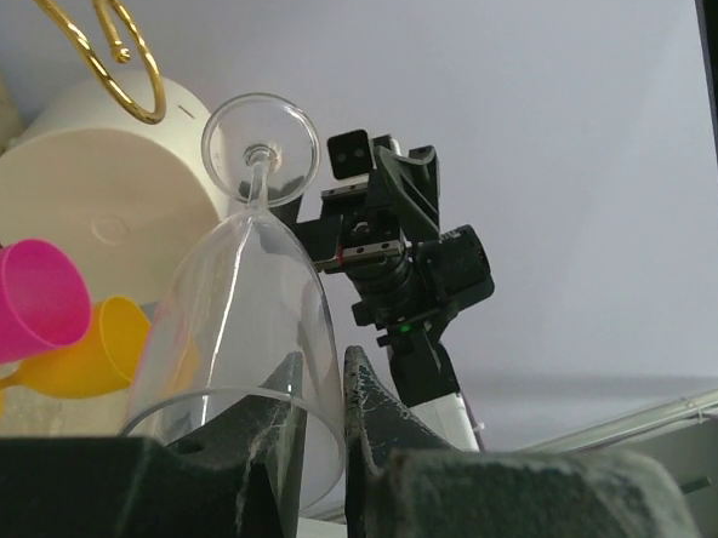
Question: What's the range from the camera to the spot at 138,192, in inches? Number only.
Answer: 19.3

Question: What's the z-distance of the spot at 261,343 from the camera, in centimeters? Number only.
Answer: 11.7

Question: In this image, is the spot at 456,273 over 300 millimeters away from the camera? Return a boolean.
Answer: true

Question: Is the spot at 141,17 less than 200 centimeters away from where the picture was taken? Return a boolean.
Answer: true

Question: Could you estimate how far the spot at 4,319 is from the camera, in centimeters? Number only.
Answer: 30.0

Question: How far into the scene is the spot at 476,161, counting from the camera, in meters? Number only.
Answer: 0.697

